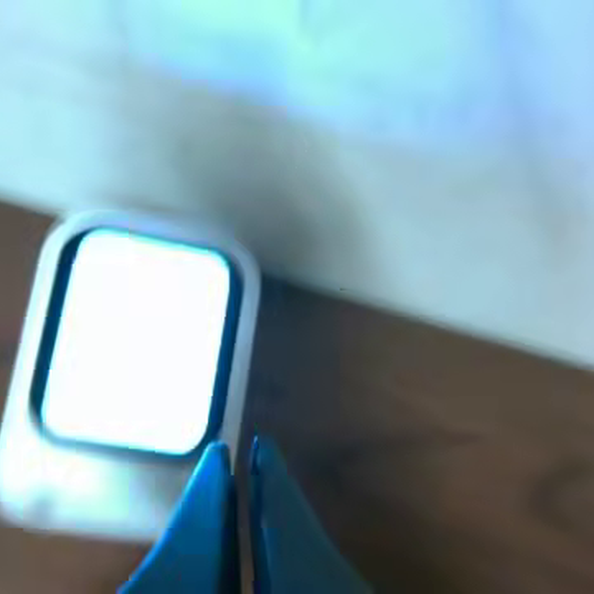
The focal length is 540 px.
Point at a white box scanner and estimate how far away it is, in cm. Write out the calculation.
Location: (129, 377)
Edges: (100, 536), (157, 218)
Apparent size = sqrt((157 - 100)**2 + (536 - 218)**2) = 323 px
Physical size ~ 12.4 cm
Distance from the camera = focal length * physical size / apparent size = 540 * 12.4 / 323 = 20.7 cm
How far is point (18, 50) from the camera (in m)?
0.229
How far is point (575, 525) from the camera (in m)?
0.299
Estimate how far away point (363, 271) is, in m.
0.320
